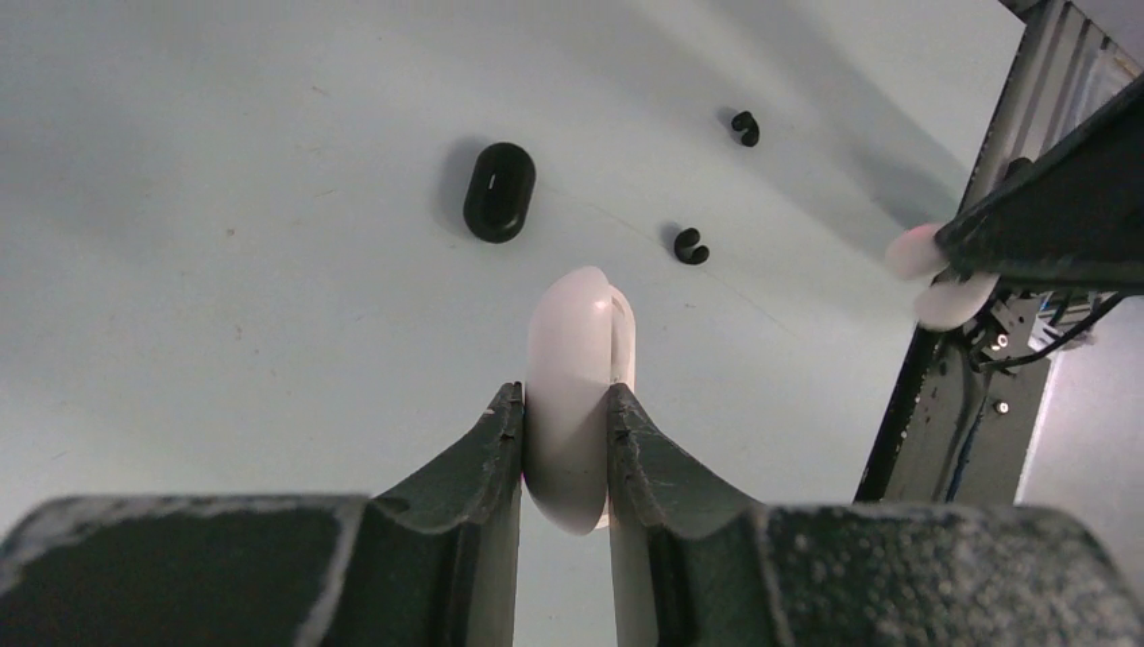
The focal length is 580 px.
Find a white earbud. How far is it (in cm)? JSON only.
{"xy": [582, 329], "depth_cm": 13.6}
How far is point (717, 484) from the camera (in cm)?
8.4
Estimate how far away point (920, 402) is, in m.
0.459
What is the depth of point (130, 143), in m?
0.325
